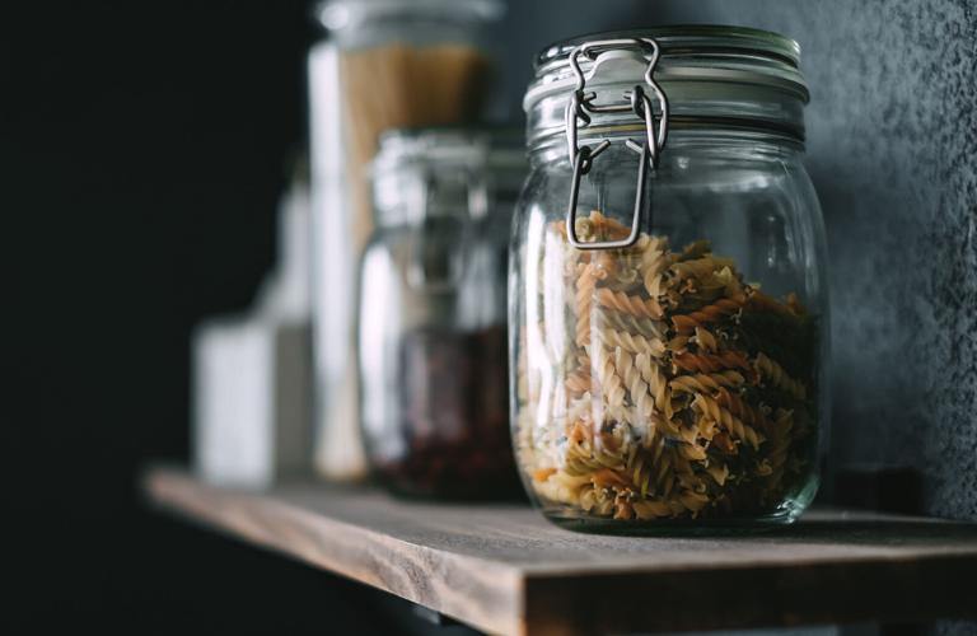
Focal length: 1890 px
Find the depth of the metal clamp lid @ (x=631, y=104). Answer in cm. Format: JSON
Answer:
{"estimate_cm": 64.9}
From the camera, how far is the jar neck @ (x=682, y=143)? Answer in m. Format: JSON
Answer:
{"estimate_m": 0.660}
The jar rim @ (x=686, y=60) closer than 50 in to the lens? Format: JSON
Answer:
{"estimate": true}
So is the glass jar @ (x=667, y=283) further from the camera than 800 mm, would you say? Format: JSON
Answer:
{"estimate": false}
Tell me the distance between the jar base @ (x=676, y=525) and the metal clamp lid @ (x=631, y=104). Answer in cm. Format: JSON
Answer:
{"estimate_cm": 14.4}
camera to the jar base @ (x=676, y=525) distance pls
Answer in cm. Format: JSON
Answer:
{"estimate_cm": 63.6}
